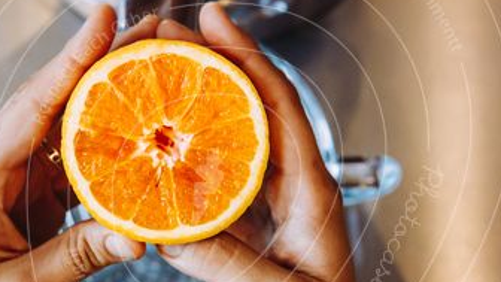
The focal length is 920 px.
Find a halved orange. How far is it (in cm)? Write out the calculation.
Location: (164, 142)
Edge pixels: (64, 112), (263, 170)
Apparent span = sqrt((263 - 64)**2 + (170 - 112)**2) = 207 px
Real span ~ 7.2 cm
Depth = focal length * real span / apparent span = 920 * 7.2 / 207 = 32.0 cm
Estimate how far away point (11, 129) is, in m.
0.337
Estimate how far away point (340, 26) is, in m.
0.387
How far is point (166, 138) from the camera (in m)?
0.319
